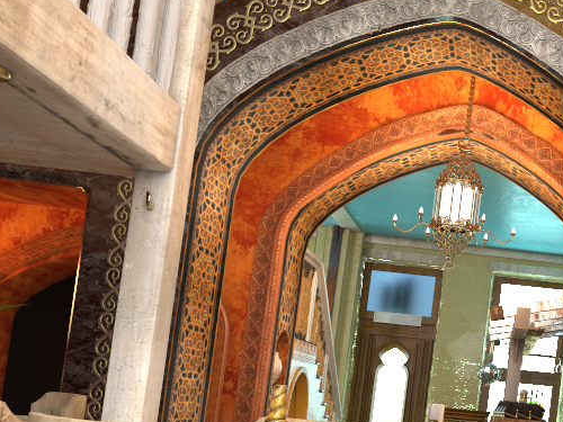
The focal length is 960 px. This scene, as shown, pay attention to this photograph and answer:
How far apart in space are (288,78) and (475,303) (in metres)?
11.0

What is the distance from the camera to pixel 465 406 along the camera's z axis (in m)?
17.9

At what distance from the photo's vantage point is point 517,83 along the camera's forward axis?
28.0 ft

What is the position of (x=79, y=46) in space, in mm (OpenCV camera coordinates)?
(-821, -672, 4686)

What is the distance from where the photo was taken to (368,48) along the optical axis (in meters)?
8.26

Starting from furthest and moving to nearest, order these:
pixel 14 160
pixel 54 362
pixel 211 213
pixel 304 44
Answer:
pixel 54 362 → pixel 211 213 → pixel 304 44 → pixel 14 160

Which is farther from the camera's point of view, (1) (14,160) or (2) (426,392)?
(2) (426,392)

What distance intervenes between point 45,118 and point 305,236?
23.5ft

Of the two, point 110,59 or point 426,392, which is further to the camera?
point 426,392

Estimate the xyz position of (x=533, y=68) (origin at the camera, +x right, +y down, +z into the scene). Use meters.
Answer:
(1.98, -1.20, 7.91)

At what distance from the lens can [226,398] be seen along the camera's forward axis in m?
11.0

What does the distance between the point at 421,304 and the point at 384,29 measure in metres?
11.2

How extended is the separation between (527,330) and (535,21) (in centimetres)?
478

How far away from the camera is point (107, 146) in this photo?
215 inches

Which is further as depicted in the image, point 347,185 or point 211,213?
point 347,185

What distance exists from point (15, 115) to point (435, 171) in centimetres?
865

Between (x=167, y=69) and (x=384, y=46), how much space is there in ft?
9.66

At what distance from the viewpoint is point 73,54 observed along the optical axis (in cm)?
464

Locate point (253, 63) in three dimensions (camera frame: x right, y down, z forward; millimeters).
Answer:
(-199, -1123, 8108)

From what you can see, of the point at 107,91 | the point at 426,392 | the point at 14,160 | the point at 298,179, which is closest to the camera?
the point at 107,91

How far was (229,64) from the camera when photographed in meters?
8.15

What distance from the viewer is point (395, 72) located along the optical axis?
29.2 feet

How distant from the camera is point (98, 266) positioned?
26.7ft
